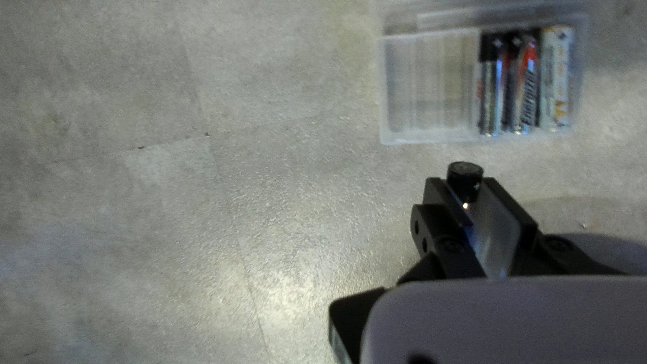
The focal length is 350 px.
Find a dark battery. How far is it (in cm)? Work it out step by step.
Location: (465, 177)
Edges: (447, 177), (479, 185)
Apparent size = √((479 − 447)² + (185 − 177)²) = 33 px
Real size ≈ 1.3 cm
Distance from the camera = focal length × real size / apparent size = 350 × 1.3 / 33 = 13.8 cm
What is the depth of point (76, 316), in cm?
31.5
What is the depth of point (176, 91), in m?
0.236
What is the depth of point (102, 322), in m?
0.312
